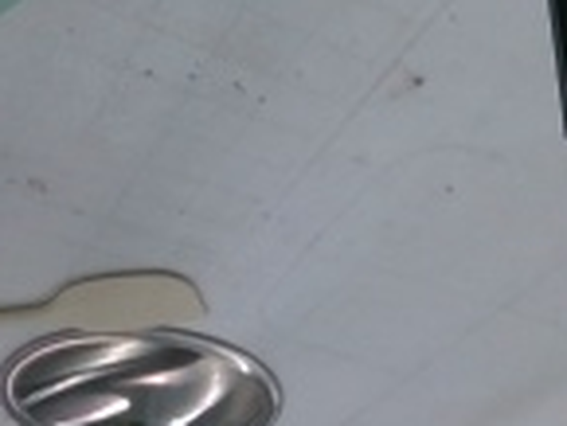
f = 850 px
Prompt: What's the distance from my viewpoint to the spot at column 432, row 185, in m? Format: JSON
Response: {"estimate_m": 0.325}

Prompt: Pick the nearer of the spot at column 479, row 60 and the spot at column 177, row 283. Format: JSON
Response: {"estimate": "spot at column 479, row 60"}

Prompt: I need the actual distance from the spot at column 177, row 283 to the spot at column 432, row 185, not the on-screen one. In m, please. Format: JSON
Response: {"estimate_m": 0.118}

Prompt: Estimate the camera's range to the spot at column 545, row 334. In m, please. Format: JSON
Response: {"estimate_m": 0.409}

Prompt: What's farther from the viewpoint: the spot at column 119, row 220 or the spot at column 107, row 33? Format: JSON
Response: {"estimate": "spot at column 119, row 220"}

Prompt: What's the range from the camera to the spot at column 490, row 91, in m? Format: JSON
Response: {"estimate_m": 0.289}

